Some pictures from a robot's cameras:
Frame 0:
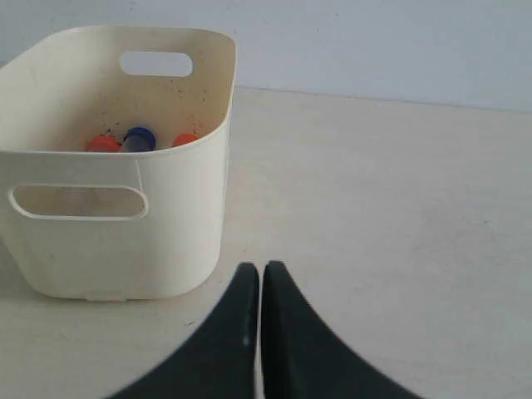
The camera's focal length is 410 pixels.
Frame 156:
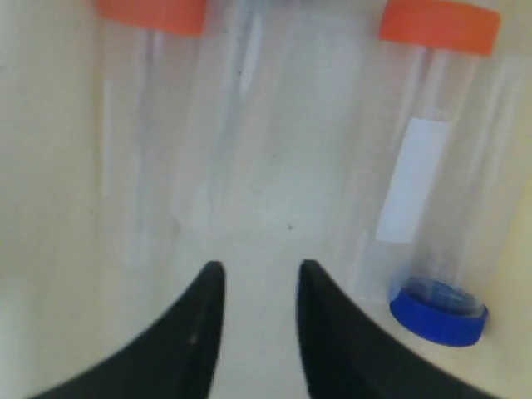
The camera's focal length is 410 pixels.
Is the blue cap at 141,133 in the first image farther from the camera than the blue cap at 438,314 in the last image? Yes
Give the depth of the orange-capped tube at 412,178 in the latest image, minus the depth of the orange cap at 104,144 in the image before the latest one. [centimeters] -30.5 cm
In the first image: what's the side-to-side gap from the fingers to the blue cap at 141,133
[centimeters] Left 13.7 cm
